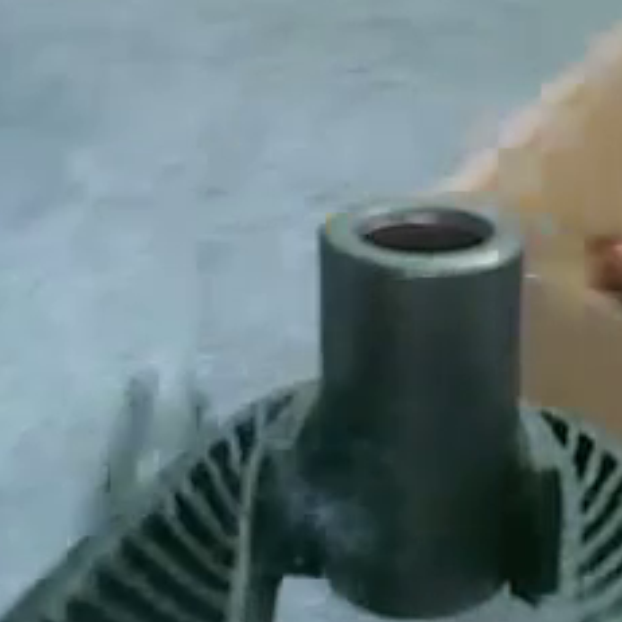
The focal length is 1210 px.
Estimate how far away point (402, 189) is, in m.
0.33
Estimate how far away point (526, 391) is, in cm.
24.6
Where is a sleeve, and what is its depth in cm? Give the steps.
Location: (418, 351)
Edges: (411, 203), (411, 617)
Size in the image = 617 - 203 = 414 px
Real size ≈ 3.8 cm
Distance = focal length · real size / size in the image = 1210 · 3.8 / 414 = 11.1 cm
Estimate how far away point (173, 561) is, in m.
0.10
